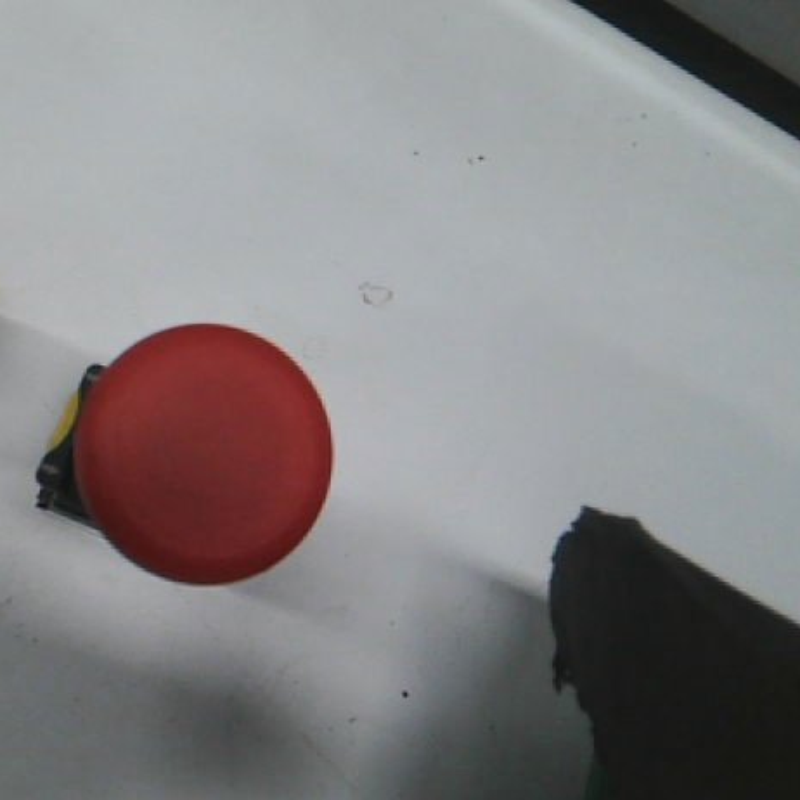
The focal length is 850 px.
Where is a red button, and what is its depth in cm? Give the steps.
Pixel: (203, 445)
Endpoints: (114, 363), (295, 545)
Size in the image = √((295 - 114)² + (545 - 363)²) = 257 px
Real size ≈ 3.8 cm
Depth = focal length · real size / size in the image = 850 · 3.8 / 257 = 12.6 cm
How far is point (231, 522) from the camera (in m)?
0.122
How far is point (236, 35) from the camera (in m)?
0.222
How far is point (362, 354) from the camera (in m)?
0.216
